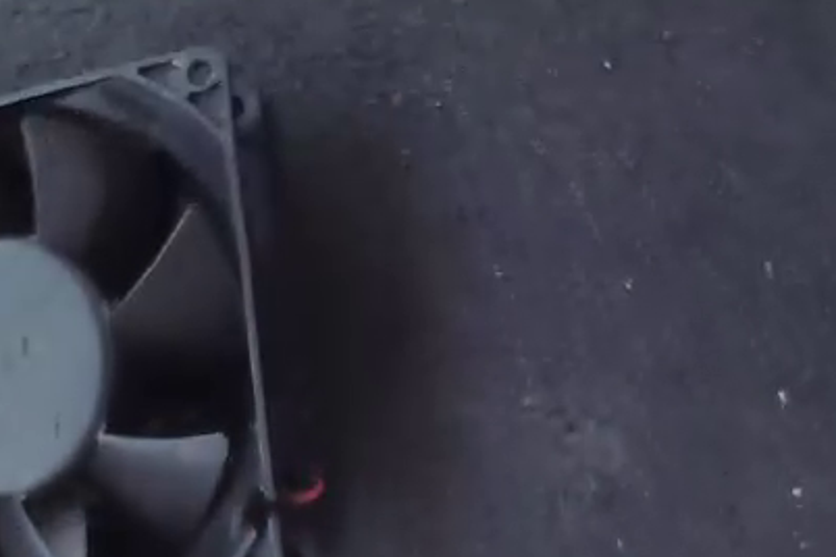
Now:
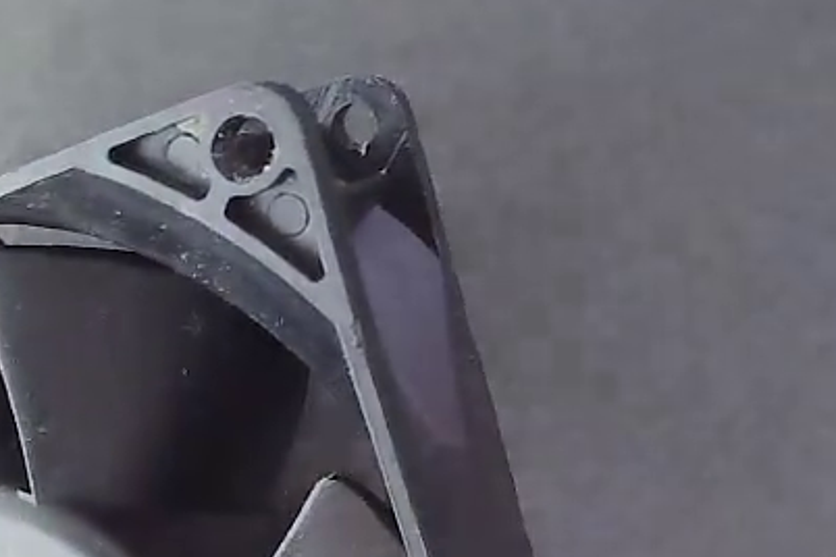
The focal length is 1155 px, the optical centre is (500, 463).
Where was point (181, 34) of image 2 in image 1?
out of view
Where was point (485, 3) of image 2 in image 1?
out of view
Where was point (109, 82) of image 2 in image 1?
out of view
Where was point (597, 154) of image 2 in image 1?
out of view
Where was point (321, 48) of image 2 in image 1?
out of view
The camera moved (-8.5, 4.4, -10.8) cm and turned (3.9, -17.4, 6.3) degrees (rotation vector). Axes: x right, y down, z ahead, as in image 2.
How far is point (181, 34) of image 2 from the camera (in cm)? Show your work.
In image 1: out of view, so can't triangulate
Depth ≈ 37.3 cm
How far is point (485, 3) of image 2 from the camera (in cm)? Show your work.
In image 1: out of view, so can't triangulate
Depth ≈ 34.2 cm
